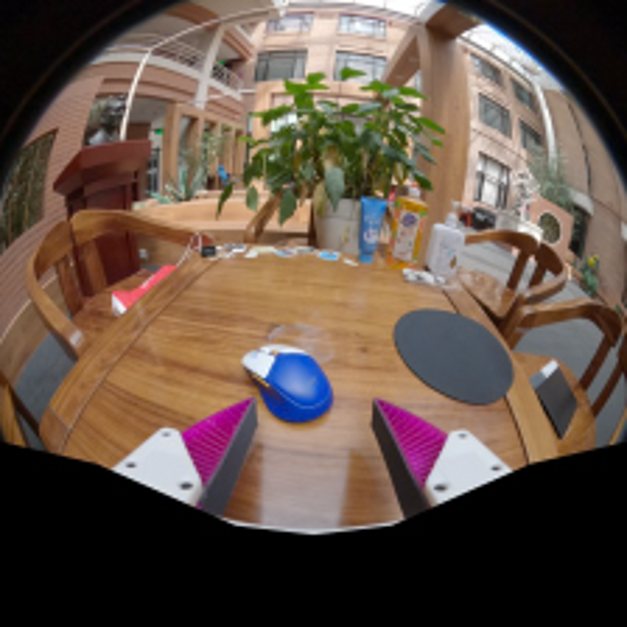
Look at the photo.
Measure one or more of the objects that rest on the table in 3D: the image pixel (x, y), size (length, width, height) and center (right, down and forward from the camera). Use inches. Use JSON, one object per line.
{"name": "blue computer mouse", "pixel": [295, 387], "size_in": [3.5, 2.1, 1.6], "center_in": [-1.0, 2.6, 9.1]}

